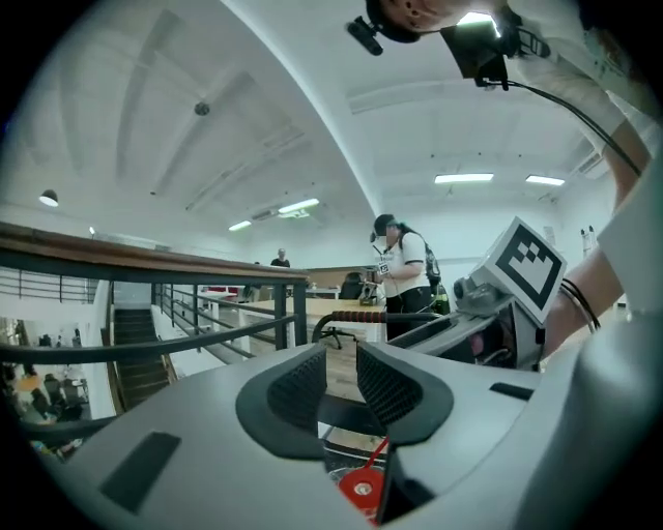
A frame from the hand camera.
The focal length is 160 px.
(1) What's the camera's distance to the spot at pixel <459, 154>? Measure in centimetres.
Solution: About 222 cm.
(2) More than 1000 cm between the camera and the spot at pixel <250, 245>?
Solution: No
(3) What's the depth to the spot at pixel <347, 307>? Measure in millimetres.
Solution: It's about 1159 mm away.
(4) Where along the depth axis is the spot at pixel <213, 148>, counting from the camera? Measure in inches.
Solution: Estimated at 86 in.
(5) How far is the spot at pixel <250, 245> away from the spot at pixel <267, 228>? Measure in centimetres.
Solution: Just about 121 cm.
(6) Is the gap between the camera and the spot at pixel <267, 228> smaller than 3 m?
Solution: No
